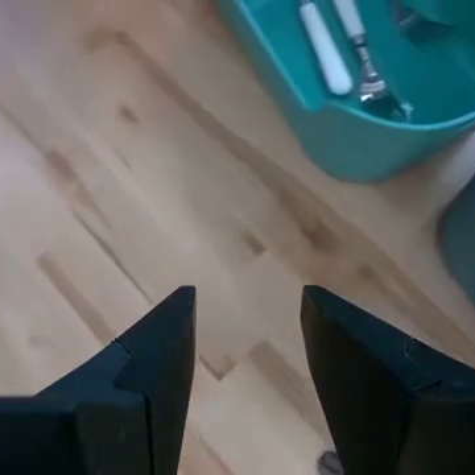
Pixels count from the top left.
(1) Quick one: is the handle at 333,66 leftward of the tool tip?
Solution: no
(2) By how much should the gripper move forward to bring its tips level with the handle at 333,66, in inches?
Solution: 10.3 in
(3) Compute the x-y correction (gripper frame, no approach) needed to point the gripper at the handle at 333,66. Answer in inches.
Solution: right by 3.0 in, up by 2.4 in
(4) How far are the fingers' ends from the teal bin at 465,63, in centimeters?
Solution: 32.5 cm
